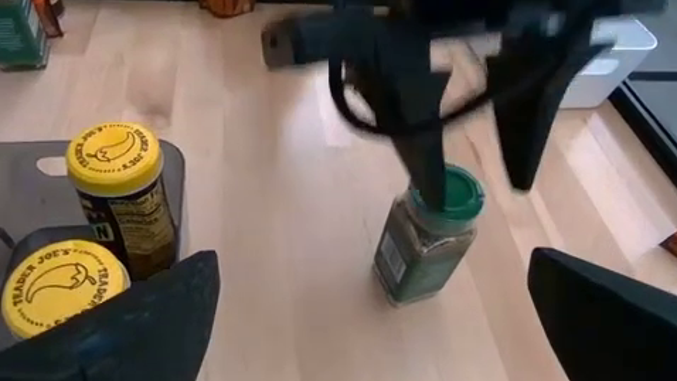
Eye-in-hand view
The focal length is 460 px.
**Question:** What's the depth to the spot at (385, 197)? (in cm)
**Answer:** Close to 39.8 centimetres.

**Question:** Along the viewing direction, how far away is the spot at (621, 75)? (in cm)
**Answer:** 48.1 centimetres from the camera.

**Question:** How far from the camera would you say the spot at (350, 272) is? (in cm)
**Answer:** Roughly 34.7 centimetres from the viewpoint.

